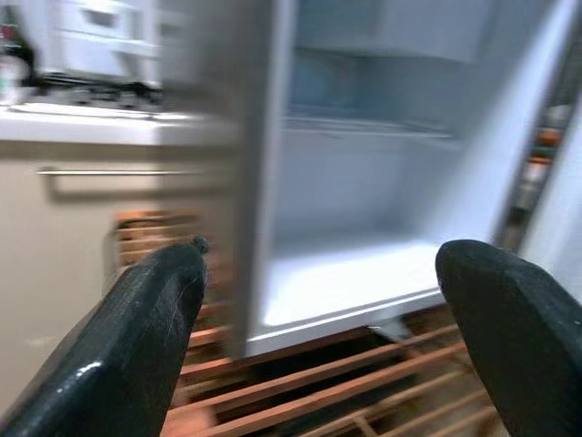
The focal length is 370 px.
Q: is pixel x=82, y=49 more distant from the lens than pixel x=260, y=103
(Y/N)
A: Y
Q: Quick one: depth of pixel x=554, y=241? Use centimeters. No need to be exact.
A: 46 centimeters
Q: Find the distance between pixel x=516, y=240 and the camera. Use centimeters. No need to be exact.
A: 49 centimeters
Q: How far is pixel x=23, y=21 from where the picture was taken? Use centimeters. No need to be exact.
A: 80 centimeters
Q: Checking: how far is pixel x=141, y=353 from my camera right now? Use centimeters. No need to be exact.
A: 6 centimeters
